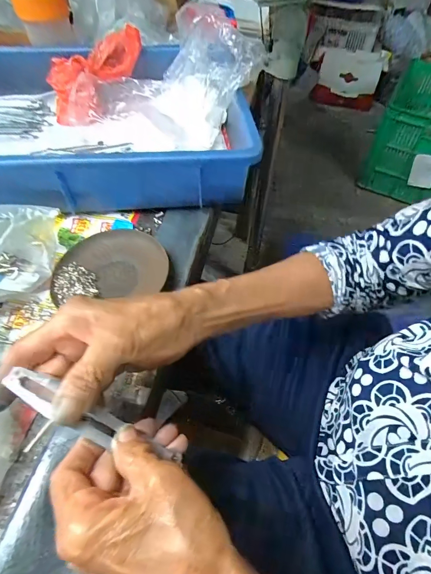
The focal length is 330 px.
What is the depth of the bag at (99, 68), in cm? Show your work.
Edge pixels: (48, 84), (141, 41)
Real span ≈ 14.6 cm
Apparent span = √((141 - 48)² + (84 - 41)²) = 102 px
Distance from the camera = focal length · real span / apparent span = 330 · 14.6 / 102 = 47.2 cm
